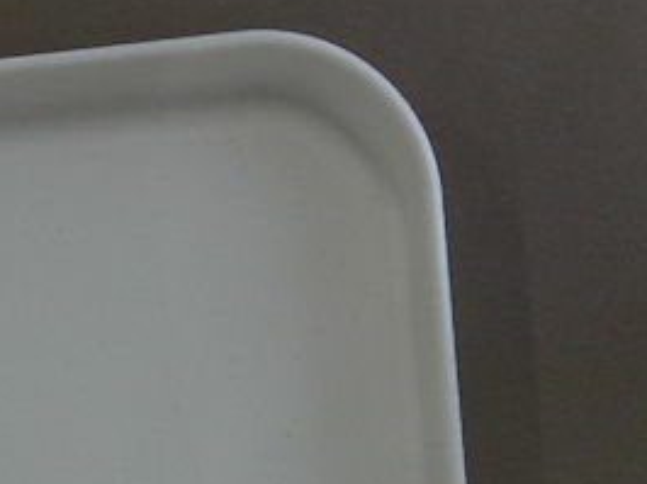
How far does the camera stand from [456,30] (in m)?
0.235

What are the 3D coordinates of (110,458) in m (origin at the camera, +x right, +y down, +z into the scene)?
(-0.043, 0.044, 0.223)

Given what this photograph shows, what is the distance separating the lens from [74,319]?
0.226 m

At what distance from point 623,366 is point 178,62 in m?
0.106

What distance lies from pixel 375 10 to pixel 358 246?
0.048 meters

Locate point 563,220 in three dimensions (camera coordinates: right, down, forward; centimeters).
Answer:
(4.7, -0.4, 23.0)

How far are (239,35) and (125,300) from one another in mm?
57

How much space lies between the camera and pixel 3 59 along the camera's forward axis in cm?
23.5

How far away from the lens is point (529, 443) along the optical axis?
22.5cm

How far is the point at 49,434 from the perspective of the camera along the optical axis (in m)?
0.223

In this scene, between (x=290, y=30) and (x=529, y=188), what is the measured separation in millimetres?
57

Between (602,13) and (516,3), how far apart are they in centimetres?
1.6

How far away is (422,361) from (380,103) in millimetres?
51

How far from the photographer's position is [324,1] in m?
0.236

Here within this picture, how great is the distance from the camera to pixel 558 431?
225 millimetres

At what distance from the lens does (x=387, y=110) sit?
0.224 metres

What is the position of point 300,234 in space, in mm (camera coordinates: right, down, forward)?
(-5, -1, 228)

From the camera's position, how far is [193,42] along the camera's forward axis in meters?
0.228
